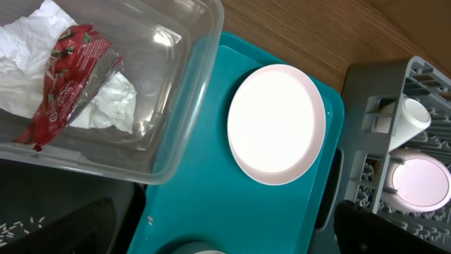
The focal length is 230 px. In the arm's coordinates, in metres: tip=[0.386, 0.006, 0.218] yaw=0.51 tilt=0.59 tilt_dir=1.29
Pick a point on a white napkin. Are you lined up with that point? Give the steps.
White napkin: at (29, 36)
Where the gripper would land: (166, 156)
Error right in the image ≈ -0.116 m
Error up in the image ≈ 0.112 m
Image right, in the arm's axes = (cos(yaw), sin(yaw)) = (cos(0.51), sin(0.51)) = (0.873, 0.488)
Image up, in the arm's axes = (-sin(yaw), cos(yaw)) = (-0.488, 0.873)
Move = error right · image right + error up · image up = -0.116 · (0.873, 0.488) + 0.112 · (-0.488, 0.873) = (-0.156, 0.041) m
Target = tip + move = (0.386, 0.006) + (-0.156, 0.041) = (0.230, 0.047) m
Distance to move = √((-0.156)² + 0.041²) = 0.161 m
Lined up (within 0.02 m)? 0.161 ≥ 0.02, so no
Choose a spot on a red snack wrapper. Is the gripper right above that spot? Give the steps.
Red snack wrapper: at (83, 63)
Where the gripper would land: (166, 156)
Error right in the image ≈ -0.069 m
Error up in the image ≈ 0.086 m
Image right, in the arm's axes = (cos(yaw), sin(yaw)) = (cos(0.51), sin(0.51)) = (0.873, 0.488)
Image up, in the arm's axes = (-sin(yaw), cos(yaw)) = (-0.488, 0.873)
Move = error right · image right + error up · image up = -0.069 · (0.873, 0.488) + 0.086 · (-0.488, 0.873) = (-0.102, 0.041) m
Target = tip + move = (0.386, 0.006) + (-0.102, 0.041) = (0.284, 0.047) m
Distance to move = √((-0.102)² + 0.041²) = 0.110 m
Lined up (within 0.02 m)? 0.110 ≥ 0.02, so no
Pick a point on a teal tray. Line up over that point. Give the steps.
Teal tray: at (212, 207)
Where the gripper would land: (166, 156)
Error right in the image ≈ 0.085 m
Error up in the image ≈ -0.099 m
Image right, in the arm's axes = (cos(yaw), sin(yaw)) = (cos(0.51), sin(0.51)) = (0.873, 0.488)
Image up, in the arm's axes = (-sin(yaw), cos(yaw)) = (-0.488, 0.873)
Move = error right · image right + error up · image up = 0.085 · (0.873, 0.488) + (-0.099) · (-0.488, 0.873) = (0.123, -0.045) m
Target = tip + move = (0.386, 0.006) + (0.123, -0.045) = (0.509, -0.039) m
Distance to move = √(0.123² + (-0.045)²) = 0.131 m
Lined up before moving (within 0.02 m)? 0.131 ≥ 0.02, so no
